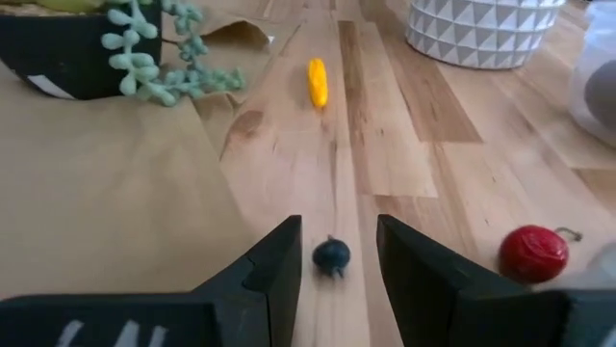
Prompt: If the red berry at x=533, y=252 and the tiny dark berry at x=332, y=252 traded places in a tray, with the red berry at x=533, y=252 moving to where the tiny dark berry at x=332, y=252 is, which way in the image would the red berry at x=533, y=252 move, right or left?
Response: left

Prompt: Would pushing the red berry at x=533, y=252 to the left, as seen from the camera, move it toward the tiny dark berry at x=332, y=252?
Response: yes

